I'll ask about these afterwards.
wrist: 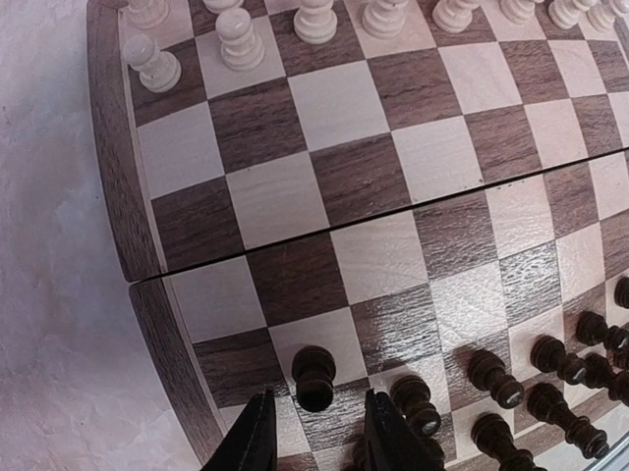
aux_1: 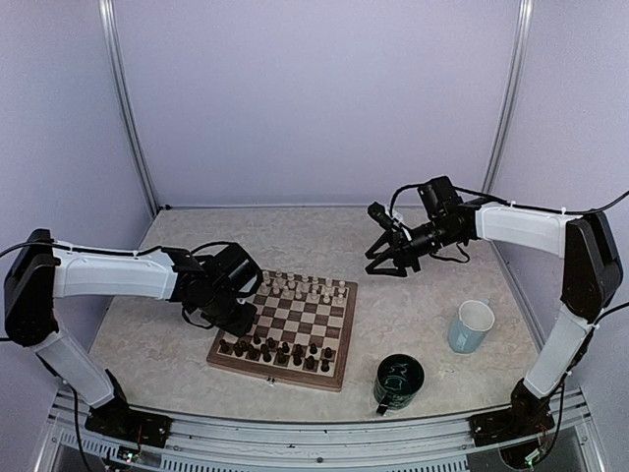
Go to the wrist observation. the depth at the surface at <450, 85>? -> Around 12.0 cm.
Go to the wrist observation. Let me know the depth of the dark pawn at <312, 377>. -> Around 10.1 cm.
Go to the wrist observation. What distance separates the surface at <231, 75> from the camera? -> Around 11.9 cm.
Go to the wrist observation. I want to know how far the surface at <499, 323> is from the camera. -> Around 12.5 cm.
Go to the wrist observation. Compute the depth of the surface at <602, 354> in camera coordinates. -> Around 12.8 cm.
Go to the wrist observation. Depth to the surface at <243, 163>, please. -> Around 12.0 cm.
